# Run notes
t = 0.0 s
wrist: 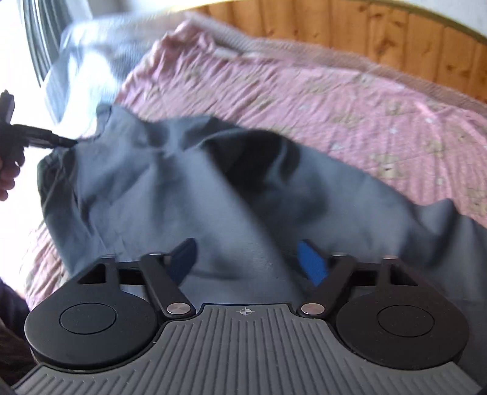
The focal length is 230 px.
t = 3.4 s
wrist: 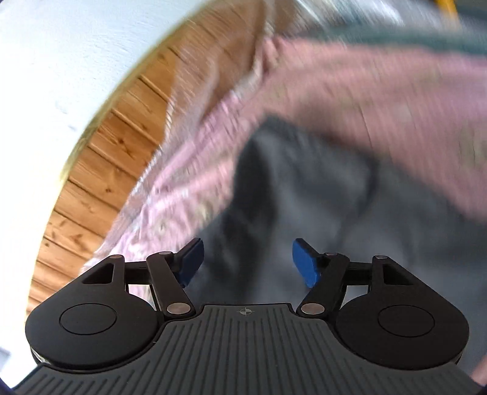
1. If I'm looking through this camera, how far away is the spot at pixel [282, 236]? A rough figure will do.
About 9 inches
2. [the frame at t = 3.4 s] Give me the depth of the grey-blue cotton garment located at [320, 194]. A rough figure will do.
About 9 inches
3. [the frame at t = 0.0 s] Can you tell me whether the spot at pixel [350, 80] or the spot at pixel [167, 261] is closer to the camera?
The spot at pixel [167, 261]
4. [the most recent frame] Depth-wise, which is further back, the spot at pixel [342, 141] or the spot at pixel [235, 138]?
The spot at pixel [235, 138]
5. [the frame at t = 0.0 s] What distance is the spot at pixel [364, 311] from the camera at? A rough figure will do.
About 2 inches
